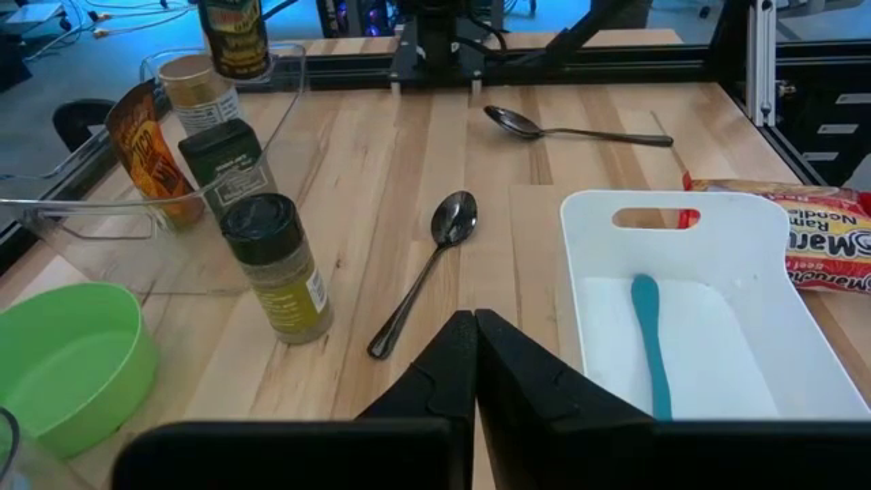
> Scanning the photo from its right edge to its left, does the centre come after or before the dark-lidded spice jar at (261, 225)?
Before.
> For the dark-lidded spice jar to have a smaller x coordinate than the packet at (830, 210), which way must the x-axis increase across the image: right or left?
Right.
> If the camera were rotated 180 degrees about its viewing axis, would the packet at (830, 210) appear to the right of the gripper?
No.
